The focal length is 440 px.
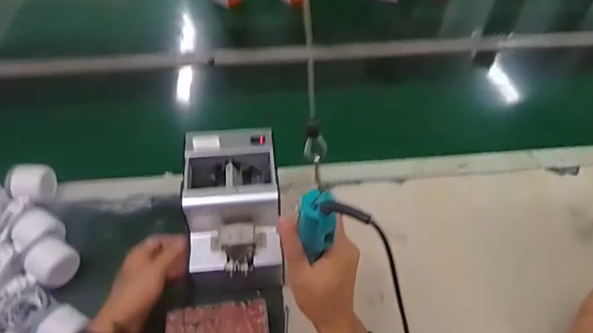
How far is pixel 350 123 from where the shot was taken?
158.3 centimetres

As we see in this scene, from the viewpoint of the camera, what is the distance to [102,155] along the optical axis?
126.3cm

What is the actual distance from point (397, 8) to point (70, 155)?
3.249 ft

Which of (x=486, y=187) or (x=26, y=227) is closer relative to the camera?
(x=26, y=227)

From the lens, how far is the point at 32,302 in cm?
56.5

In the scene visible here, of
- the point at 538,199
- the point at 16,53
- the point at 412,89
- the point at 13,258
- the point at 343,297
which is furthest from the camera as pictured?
the point at 412,89

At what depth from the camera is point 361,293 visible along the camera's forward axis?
1.940 ft

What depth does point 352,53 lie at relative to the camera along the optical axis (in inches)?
37.06

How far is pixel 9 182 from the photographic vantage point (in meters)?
0.663

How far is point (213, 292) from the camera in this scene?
64.3 cm

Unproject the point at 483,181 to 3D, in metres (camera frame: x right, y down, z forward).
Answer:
(0.313, 0.024, 0.744)

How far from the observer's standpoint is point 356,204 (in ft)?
2.363

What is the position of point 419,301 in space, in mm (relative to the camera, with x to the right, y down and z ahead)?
(178, 196, 645)

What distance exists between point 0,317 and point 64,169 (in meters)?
0.719

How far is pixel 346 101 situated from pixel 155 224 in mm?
1002

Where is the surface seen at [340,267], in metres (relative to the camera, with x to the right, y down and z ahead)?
(0.048, 0.110, 0.482)

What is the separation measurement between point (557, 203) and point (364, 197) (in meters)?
0.315

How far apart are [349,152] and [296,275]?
46.16 inches

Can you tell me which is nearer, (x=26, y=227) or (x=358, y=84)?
(x=26, y=227)

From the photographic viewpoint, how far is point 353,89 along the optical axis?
1544 mm

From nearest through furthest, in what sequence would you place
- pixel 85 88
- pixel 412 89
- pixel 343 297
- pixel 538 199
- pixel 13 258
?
pixel 343 297 → pixel 13 258 → pixel 538 199 → pixel 85 88 → pixel 412 89

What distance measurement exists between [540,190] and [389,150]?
33.92 inches

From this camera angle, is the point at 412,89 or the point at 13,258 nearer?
the point at 13,258
